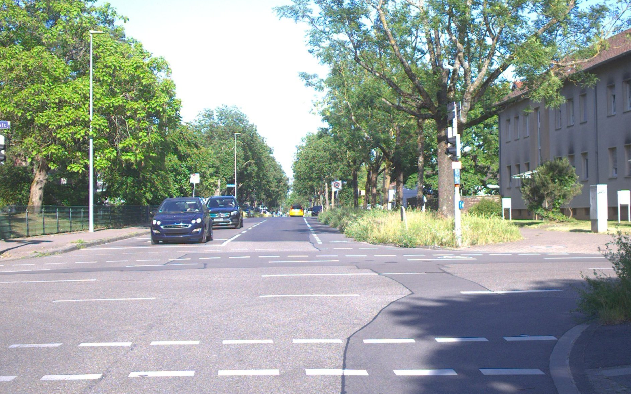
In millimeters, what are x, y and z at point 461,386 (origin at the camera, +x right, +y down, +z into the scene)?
(1139, 1465, 8986)

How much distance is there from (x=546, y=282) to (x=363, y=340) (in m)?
7.44

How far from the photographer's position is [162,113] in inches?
2070

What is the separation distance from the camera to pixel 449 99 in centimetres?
3691

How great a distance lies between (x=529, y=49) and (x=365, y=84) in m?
30.2

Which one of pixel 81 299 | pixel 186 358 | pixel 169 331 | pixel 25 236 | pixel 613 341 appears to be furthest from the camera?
pixel 25 236

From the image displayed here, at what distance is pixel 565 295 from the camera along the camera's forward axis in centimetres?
1626

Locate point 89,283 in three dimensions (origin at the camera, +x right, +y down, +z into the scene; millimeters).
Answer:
(-3815, 1457, 19443)

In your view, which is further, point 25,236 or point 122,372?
point 25,236

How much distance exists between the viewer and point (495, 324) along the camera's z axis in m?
12.6

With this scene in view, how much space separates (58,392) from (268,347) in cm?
270

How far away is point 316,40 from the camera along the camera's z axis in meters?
35.5

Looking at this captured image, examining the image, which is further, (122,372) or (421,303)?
(421,303)

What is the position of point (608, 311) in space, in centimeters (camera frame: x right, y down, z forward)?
(315, 123, 1237)

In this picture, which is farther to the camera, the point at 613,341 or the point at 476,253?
the point at 476,253

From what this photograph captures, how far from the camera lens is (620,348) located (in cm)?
1059

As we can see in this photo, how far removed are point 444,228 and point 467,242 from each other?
76 cm

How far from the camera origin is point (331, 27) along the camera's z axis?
36.9 meters

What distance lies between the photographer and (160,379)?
30.3 ft

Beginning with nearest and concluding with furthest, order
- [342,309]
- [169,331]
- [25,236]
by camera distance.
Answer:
[169,331] < [342,309] < [25,236]

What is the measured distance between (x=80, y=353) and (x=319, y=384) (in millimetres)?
2932

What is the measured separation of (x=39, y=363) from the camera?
1016 cm

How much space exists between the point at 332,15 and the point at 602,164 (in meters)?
20.9
